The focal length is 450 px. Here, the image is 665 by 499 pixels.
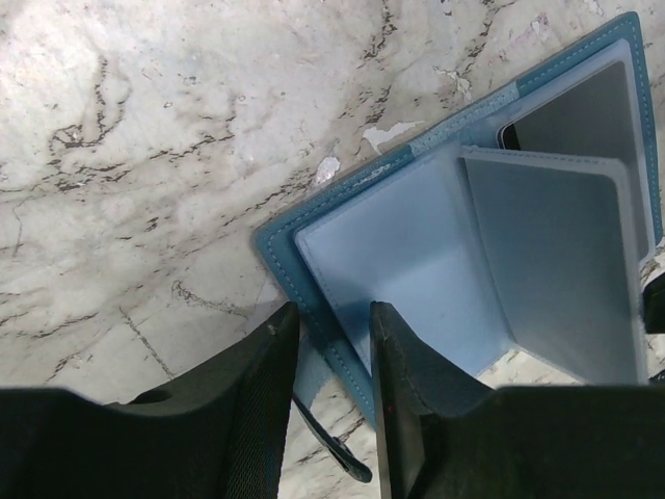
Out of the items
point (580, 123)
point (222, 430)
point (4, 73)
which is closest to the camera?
point (222, 430)

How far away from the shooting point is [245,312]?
0.148 m

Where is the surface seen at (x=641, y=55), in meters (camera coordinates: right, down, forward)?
(0.118, -0.074, 0.165)

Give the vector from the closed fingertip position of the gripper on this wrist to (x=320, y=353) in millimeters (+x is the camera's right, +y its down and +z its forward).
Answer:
(-5, 16, 9)

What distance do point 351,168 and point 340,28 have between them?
0.041 m

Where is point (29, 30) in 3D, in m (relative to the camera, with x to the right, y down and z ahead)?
(-0.071, -0.051, 0.109)

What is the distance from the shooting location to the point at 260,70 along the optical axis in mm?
127

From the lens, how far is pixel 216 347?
0.149 meters

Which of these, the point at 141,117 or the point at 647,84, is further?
the point at 647,84

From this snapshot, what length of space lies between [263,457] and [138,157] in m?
0.084

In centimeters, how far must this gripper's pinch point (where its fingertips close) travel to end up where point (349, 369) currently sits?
2.6

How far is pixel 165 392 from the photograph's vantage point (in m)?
0.077

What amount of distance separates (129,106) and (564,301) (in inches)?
5.36

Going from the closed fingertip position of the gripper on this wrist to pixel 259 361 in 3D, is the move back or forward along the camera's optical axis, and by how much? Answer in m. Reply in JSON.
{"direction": "back", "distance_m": 0.056}

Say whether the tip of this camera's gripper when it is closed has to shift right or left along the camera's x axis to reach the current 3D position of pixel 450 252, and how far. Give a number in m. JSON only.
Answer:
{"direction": "right", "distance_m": 0.041}

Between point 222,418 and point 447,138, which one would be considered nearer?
point 222,418

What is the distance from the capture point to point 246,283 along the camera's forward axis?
5.72 inches

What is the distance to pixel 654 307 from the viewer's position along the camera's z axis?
0.111 m

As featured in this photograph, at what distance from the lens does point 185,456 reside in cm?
5.1

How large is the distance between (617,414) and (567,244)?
0.100m

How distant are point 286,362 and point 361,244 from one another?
0.152 ft

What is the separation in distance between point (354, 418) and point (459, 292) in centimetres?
6.5

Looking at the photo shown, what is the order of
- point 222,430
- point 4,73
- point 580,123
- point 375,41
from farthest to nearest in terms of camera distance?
point 580,123 > point 375,41 > point 4,73 > point 222,430

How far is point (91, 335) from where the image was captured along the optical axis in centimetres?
13.5

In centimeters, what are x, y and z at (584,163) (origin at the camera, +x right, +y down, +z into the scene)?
(6.2, -2.1, 10.7)

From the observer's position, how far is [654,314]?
11.3 cm

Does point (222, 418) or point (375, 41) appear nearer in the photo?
point (222, 418)
